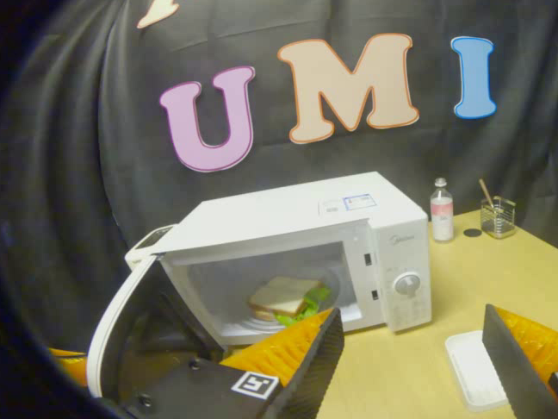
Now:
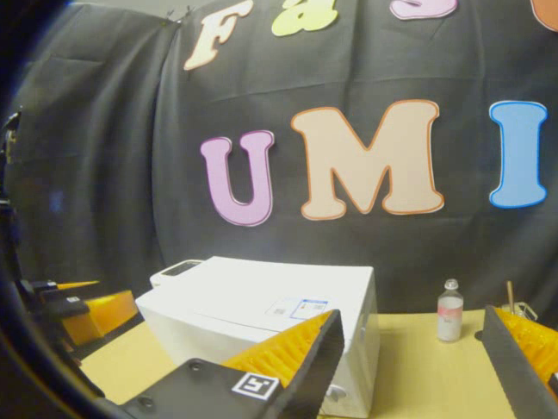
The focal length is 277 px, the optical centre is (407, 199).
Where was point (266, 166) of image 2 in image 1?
[245, 101]
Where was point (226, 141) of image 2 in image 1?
[195, 85]
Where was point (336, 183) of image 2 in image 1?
[324, 105]
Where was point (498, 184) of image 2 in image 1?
[460, 99]
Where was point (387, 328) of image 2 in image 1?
hidden
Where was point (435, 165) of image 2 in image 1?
[410, 85]
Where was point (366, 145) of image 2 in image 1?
[351, 69]
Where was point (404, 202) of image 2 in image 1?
[386, 117]
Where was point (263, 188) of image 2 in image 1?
[241, 123]
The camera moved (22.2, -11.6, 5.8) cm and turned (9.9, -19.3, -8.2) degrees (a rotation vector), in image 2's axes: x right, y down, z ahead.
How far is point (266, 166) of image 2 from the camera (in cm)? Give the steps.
Match in image 1: (245, 101)
Lens distortion: too large to triangulate
Depth by eye: about 67.0 cm
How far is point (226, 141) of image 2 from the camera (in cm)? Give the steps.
Match in image 1: (195, 85)
Lens distortion: too large to triangulate
Depth by eye: about 66.1 cm
